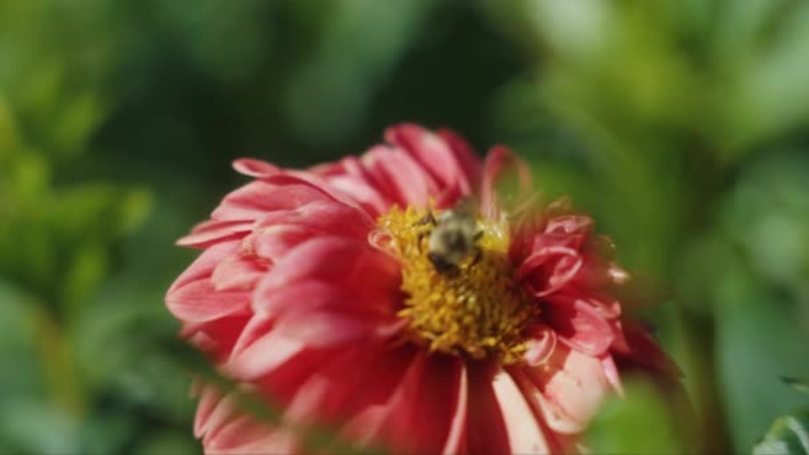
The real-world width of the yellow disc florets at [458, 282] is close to 2.1 centimeters.
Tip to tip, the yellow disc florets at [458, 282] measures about 3.3 centimeters.
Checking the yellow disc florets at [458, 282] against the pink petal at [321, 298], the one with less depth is the pink petal.
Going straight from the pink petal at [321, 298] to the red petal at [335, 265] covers 1.0 centimeters.
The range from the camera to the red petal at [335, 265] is 27.7 centimeters.
